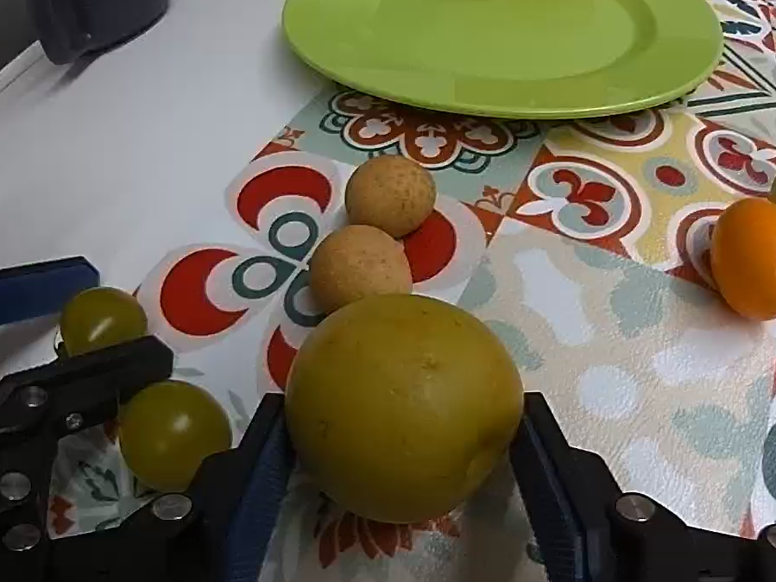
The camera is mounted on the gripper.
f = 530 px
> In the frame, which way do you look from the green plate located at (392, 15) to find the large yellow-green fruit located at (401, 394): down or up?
Down
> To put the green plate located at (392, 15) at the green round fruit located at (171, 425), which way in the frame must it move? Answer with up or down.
Down
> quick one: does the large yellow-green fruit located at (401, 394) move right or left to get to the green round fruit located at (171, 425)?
Left
